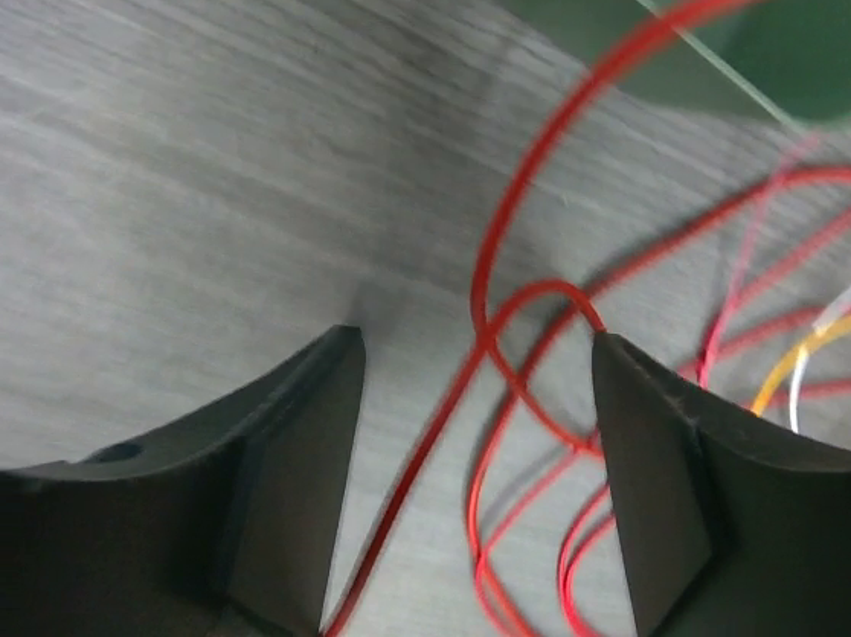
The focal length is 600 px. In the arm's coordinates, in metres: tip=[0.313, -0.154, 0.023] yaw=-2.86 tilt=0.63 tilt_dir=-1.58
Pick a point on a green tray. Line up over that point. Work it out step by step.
Green tray: pixel (812, 57)
Spot straight below the gripper: (468, 332)
Gap right in the image ~ 0.060 m
Gap up in the image ~ 0.067 m
Image right, in the arm's axes = (cos(yaw), sin(yaw)) = (cos(-2.86), sin(-2.86)) = (-0.961, -0.278)
Image up, in the arm's axes = (-sin(yaw), cos(yaw)) = (0.278, -0.961)
Move = gap right * image right + gap up * image up = 0.060 * (-0.961, -0.278) + 0.067 * (0.278, -0.961) = (-0.039, -0.081) m
Goal = tip + move = (0.313, -0.154) + (-0.039, -0.081) = (0.274, -0.235) m
Length of the move = sqrt((-0.039)**2 + (-0.081)**2) = 0.090 m
Lined up already (within 0.02 m)? 0.090 >= 0.02, so no
